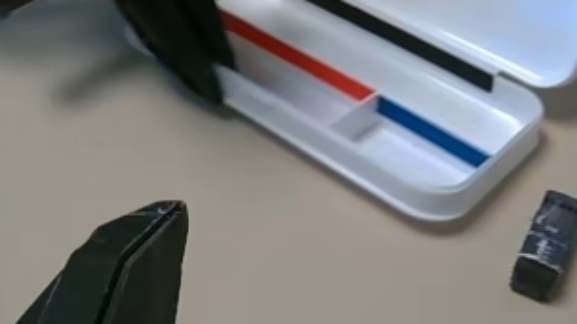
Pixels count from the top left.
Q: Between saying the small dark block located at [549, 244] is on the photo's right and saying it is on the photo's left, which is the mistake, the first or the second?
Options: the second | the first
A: the second
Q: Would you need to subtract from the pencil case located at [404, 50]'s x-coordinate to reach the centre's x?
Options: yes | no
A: yes
